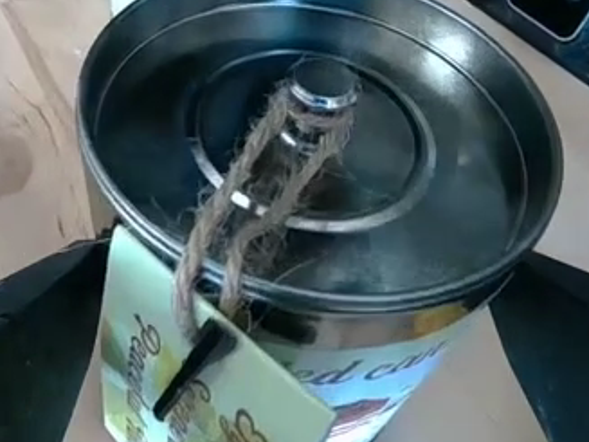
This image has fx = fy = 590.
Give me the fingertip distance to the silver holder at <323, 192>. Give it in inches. 1.0 in
